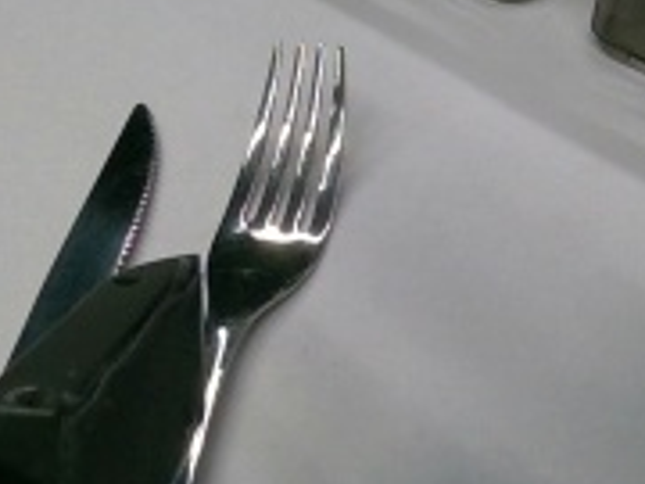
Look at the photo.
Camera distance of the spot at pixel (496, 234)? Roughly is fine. ~6 in
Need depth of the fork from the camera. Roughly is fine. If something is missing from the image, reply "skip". ~7 in
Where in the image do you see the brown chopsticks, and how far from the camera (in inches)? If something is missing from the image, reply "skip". skip
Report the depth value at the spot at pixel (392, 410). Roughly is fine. ~6 in
